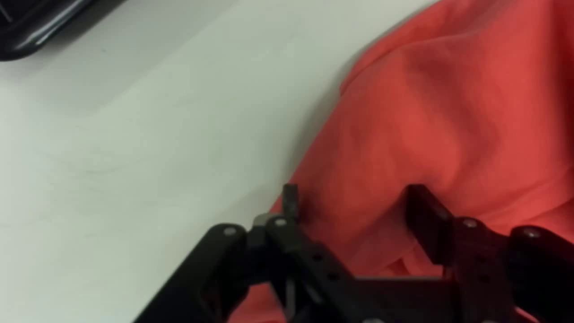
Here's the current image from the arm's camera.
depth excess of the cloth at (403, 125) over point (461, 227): 3 cm
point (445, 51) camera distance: 15 cm
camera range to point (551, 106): 15 cm
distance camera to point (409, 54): 15 cm
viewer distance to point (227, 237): 11 cm
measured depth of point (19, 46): 16 cm
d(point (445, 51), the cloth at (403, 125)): 4 cm
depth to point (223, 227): 12 cm
